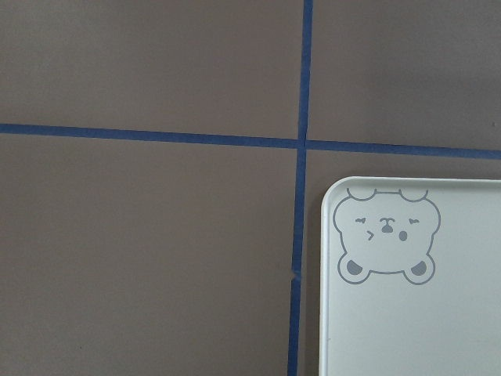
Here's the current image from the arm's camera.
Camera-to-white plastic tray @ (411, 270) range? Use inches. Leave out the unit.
14.9
